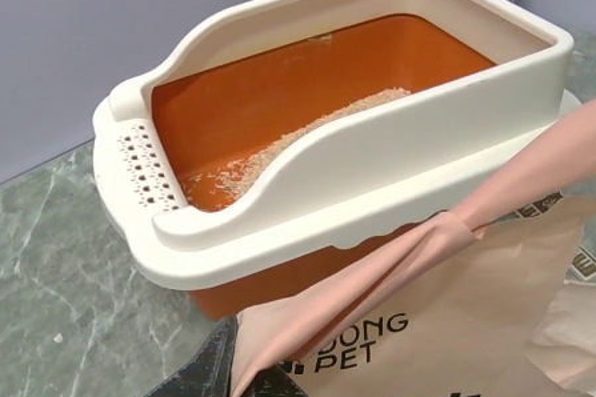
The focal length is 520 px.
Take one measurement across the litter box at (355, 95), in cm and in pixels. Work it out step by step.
Actual size ≈ 36.6 cm
Endpoints: (121, 231), (514, 5)
Size in pixels = √((514 − 121)² + (231 − 5)²) = 453 px
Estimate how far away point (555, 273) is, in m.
0.158
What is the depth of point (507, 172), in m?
0.114
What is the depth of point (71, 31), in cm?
61.3
